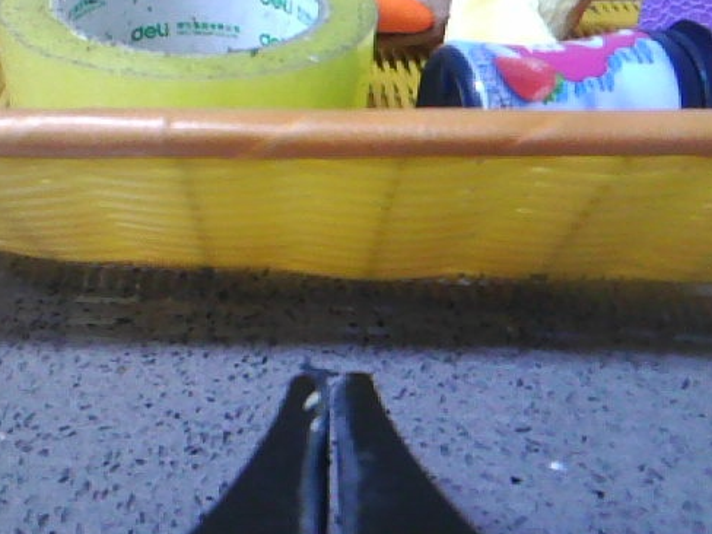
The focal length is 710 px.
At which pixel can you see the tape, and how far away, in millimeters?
(184, 25), 249 millimeters

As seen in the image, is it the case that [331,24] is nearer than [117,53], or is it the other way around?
[117,53]

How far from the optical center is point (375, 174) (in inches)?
5.78

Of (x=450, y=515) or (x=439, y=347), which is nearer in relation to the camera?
(x=450, y=515)

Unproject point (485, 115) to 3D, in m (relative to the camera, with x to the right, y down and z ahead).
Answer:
(0.025, -0.029, 0.137)

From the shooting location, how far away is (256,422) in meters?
0.171

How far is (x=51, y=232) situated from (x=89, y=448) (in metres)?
0.053

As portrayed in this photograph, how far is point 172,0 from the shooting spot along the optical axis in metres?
0.243

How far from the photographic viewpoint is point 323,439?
9.8 centimetres

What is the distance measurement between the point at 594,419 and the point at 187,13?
0.185 metres

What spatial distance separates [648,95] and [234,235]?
123 mm

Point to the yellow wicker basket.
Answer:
[295,207]

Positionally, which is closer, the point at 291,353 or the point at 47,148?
the point at 47,148

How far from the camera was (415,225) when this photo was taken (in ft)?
0.557

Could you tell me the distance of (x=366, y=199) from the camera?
6.18 inches

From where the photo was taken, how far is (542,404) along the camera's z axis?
18.3 cm

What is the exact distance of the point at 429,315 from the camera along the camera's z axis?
0.664 ft

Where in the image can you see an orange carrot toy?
[384, 5]

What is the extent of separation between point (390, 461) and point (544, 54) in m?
0.152

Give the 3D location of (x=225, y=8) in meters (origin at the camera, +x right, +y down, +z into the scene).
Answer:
(-0.046, -0.091, 0.246)

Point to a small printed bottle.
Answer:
(571,69)
